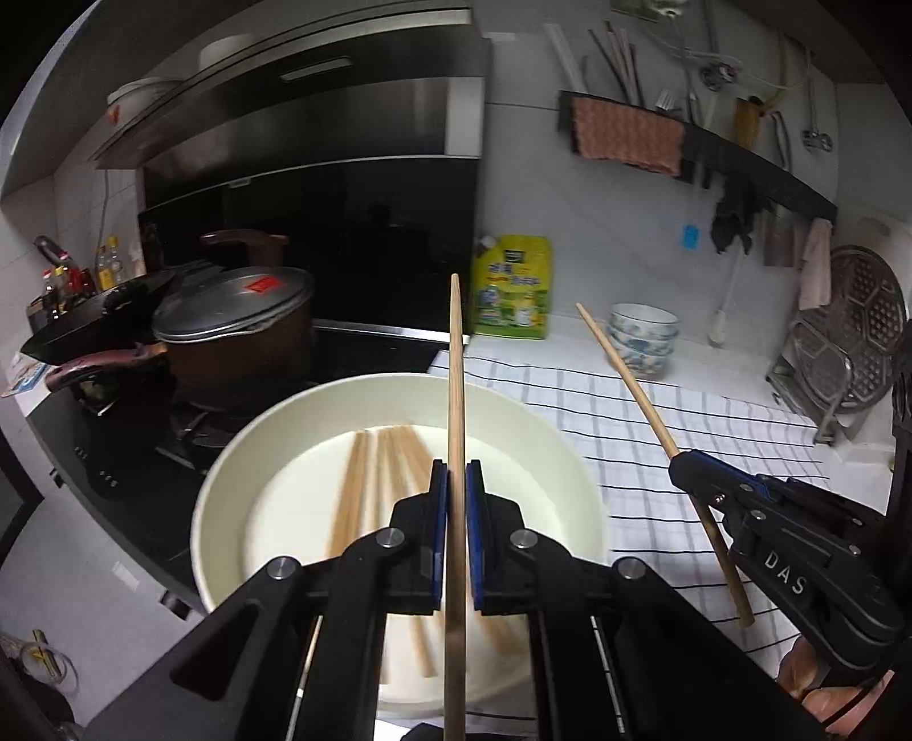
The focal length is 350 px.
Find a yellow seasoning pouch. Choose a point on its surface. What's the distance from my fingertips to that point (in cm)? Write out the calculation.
Where the fingertips would meet: at (455, 473), depth ≈ 13.1 cm
Yellow seasoning pouch: at (511, 276), depth ≈ 56.3 cm
Forward = object depth − fingertip depth = 56.3 − 13.1 = 43.2 cm
Right of the fingertips ≈ 9.4 cm
Down from the fingertips ≈ -21.2 cm
Total distance = √(forward² + right² + down²) = √(43.2² + 9.4² + (-21.2)²) = 49.0 cm
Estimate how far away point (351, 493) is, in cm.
27.4
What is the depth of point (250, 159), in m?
0.454
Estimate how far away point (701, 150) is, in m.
0.343
